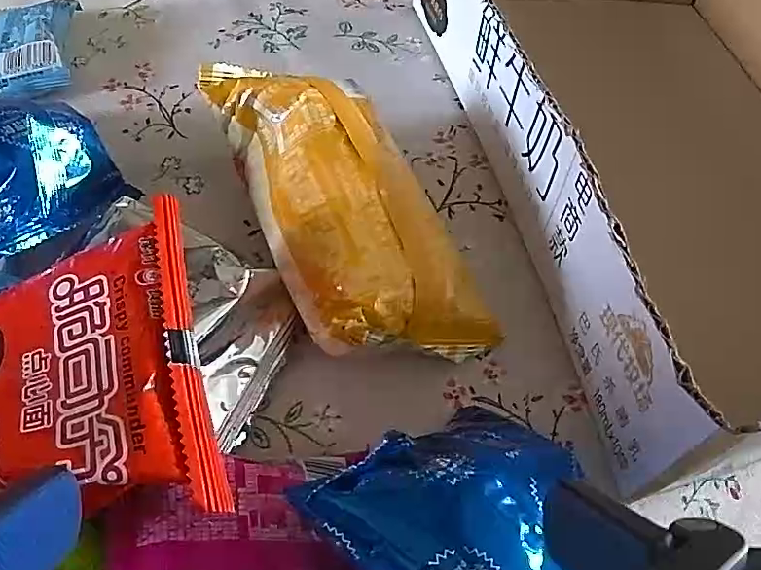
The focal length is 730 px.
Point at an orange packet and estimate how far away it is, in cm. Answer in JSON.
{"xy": [354, 220], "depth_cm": 23.3}
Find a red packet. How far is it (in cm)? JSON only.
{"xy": [62, 375], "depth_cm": 19.0}
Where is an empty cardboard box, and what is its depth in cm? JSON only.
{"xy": [724, 152], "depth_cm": 31.8}
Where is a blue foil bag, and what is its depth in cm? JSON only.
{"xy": [452, 531], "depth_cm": 16.9}
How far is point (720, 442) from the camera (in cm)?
17.5
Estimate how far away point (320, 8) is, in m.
0.371
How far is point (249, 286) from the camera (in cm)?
24.2
